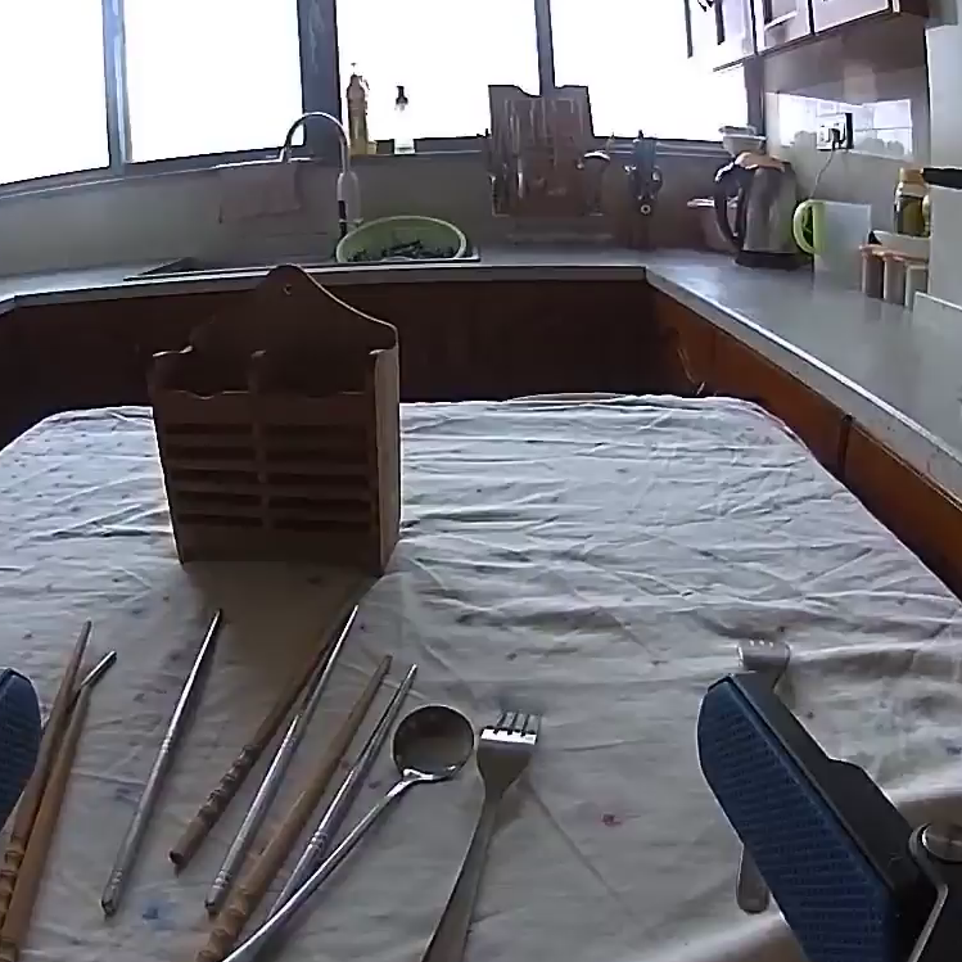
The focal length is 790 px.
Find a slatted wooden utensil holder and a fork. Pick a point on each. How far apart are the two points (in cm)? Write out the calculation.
Slatted wooden utensil holder: pixel (280, 401), depth ≈ 47.2 cm
Fork: pixel (509, 743), depth ≈ 31.4 cm
Gap across the image ≈ 18.8 cm
Depth gap = 47.2 - 31.4 = 15.8 cm
Total distance = √(gap across the image² + depth gap²) = √(18.8² + 15.8²) = 24.6 cm
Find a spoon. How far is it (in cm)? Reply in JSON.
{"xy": [429, 743], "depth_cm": 32.1}
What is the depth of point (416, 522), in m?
0.566
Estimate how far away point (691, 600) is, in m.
0.431
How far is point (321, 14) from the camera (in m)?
2.142
